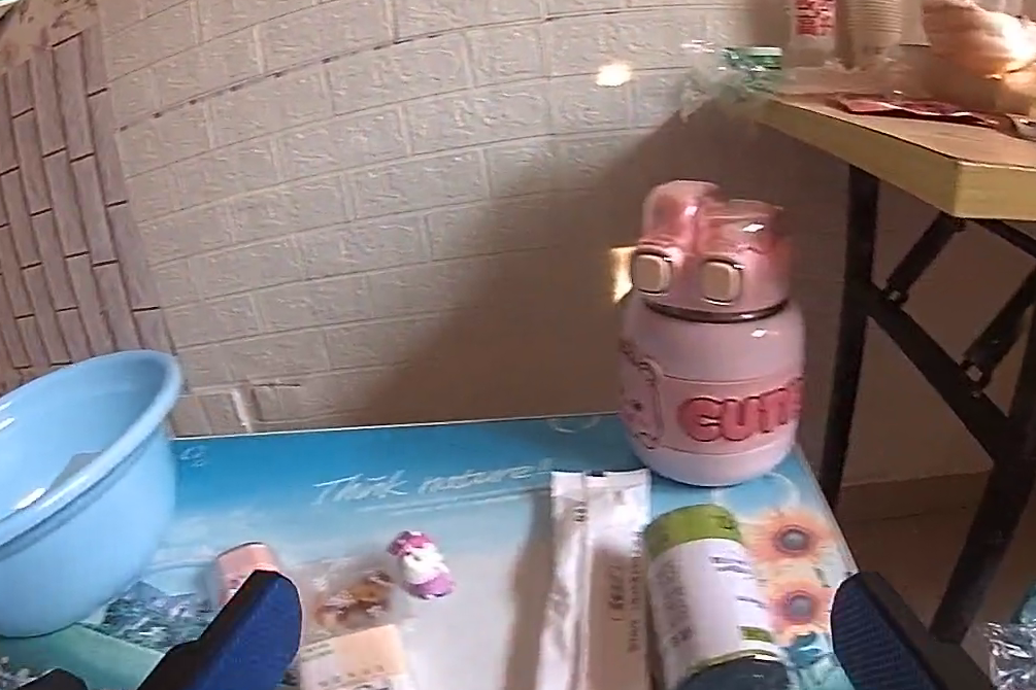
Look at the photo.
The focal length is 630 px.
In reality, the pink bear bottle is 9.9 cm wide.
Along the camera's viewing axis, the pink bear bottle is 31.4 cm out.
Judging from the image, the pink bear bottle is about 16.0 cm long.
